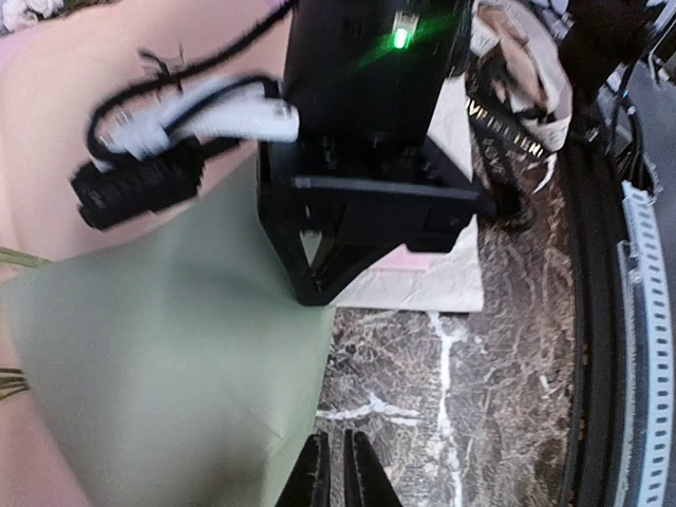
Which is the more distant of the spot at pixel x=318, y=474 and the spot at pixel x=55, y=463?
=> I'd go with the spot at pixel x=55, y=463.
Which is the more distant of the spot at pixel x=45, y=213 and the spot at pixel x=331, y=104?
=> I'd go with the spot at pixel x=45, y=213.
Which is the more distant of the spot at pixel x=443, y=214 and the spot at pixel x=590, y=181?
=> I'd go with the spot at pixel x=590, y=181.
